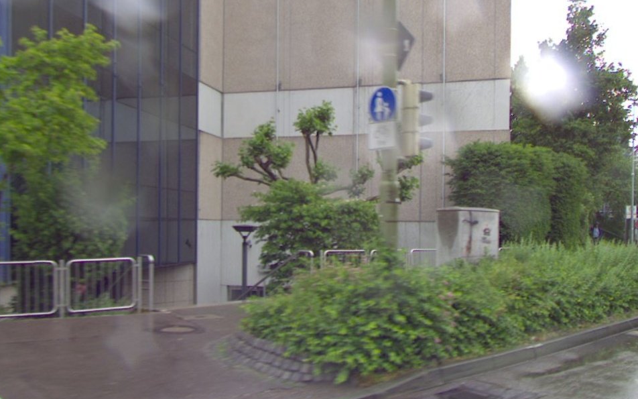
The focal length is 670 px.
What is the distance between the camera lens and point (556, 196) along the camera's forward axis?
2202 cm

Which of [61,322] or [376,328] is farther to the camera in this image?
[61,322]

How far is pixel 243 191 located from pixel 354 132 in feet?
15.1

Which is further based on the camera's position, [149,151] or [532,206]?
[149,151]

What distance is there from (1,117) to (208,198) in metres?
14.3

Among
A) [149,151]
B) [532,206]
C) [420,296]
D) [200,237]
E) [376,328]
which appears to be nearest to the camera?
[376,328]

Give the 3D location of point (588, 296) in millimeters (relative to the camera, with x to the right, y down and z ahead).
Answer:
(4088, 1429, 10377)

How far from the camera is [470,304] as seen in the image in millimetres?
8073

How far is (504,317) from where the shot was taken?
8.38 metres

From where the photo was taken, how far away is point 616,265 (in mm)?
11489

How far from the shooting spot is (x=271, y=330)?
7.31m

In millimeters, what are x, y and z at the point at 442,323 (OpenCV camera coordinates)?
(1327, 1292, 7227)

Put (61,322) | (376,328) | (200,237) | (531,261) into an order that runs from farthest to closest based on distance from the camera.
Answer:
(200,237) > (531,261) > (61,322) > (376,328)

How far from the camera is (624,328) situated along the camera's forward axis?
10.5 metres

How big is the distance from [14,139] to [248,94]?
16326 millimetres

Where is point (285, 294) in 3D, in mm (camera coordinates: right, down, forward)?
(-410, 1084, 7870)

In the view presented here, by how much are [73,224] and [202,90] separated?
1372cm

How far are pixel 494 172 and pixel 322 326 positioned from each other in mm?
13774

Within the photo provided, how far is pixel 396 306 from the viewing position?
22.9 feet

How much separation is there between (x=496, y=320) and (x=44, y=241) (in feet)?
22.9

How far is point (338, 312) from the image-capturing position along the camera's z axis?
6820mm

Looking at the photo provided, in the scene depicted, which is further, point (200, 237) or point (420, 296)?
point (200, 237)

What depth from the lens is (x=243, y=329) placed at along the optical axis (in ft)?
25.2
